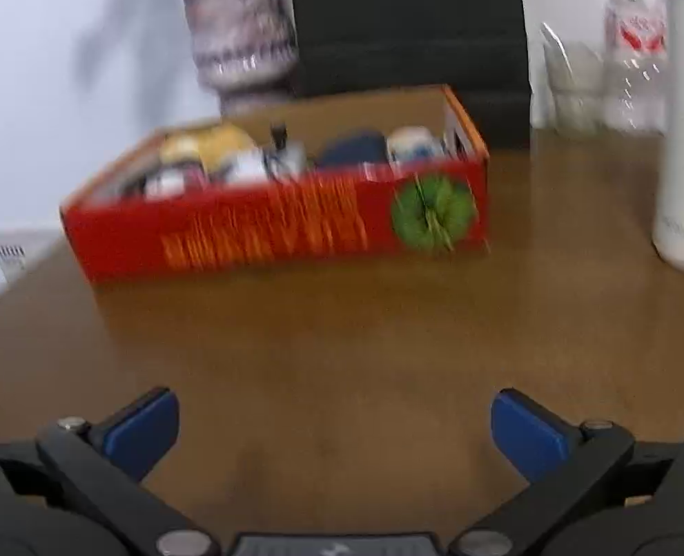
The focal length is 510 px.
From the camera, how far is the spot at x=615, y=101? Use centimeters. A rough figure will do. 52 cm.
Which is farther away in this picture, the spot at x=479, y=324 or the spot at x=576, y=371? The spot at x=479, y=324.
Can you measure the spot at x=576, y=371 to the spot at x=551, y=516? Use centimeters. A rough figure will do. 20 cm.
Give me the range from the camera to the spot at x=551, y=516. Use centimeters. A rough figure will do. 6 cm.
